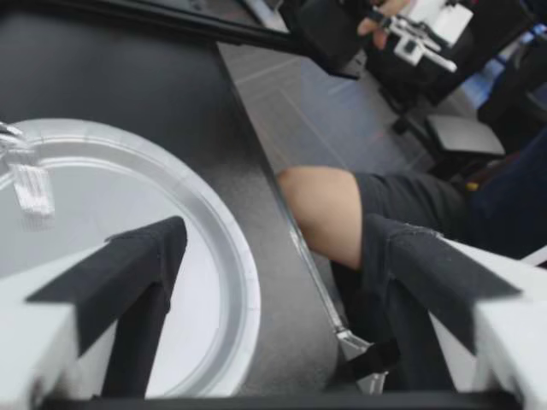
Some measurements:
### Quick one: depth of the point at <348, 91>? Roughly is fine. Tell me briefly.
About 2.0 metres.

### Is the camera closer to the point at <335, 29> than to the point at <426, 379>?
nope

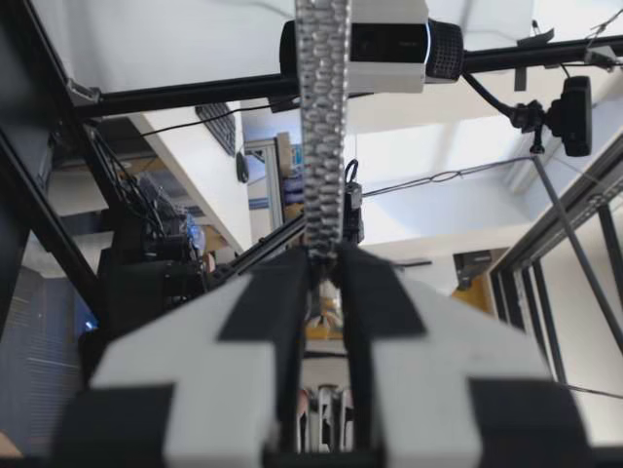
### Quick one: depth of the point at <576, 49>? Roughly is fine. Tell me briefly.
About 0.8 metres.

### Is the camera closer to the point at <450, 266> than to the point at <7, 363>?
nope

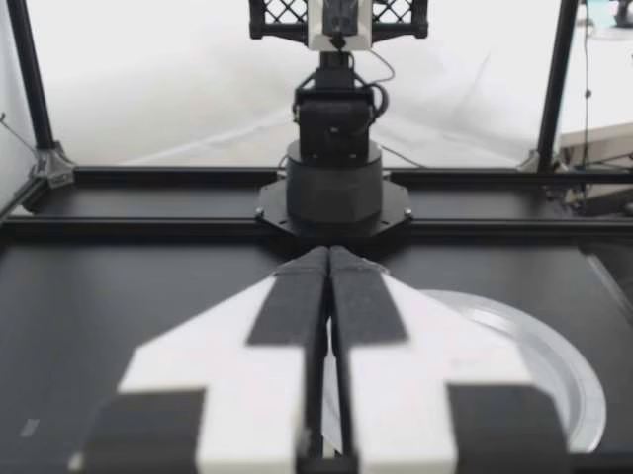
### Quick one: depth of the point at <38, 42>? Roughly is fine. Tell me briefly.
About 0.9 metres.

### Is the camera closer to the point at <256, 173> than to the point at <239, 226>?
nope

